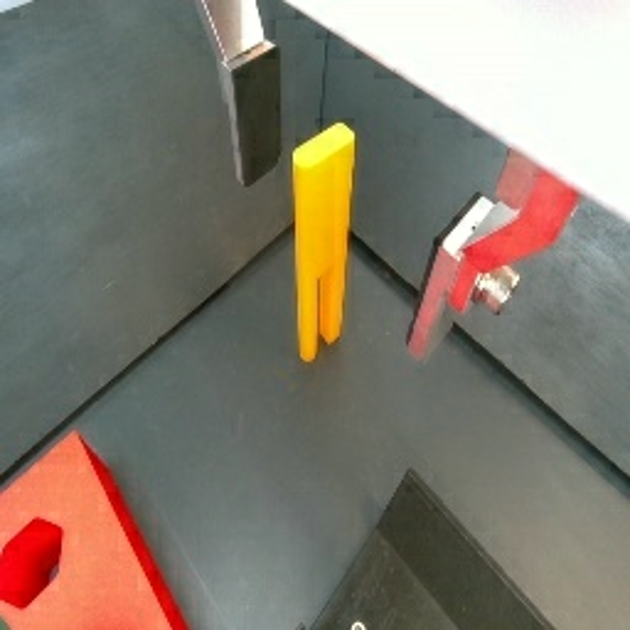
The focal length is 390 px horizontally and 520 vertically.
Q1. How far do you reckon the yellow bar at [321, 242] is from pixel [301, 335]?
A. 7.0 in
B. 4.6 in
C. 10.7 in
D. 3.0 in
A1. D.

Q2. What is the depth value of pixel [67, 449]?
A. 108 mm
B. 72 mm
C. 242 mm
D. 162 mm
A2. C.

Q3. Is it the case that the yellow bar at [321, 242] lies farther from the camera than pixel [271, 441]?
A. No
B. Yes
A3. A.

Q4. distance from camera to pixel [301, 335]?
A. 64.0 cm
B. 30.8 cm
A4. B.

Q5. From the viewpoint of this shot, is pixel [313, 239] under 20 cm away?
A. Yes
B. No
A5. B.

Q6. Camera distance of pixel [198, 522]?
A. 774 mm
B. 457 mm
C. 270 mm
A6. C.

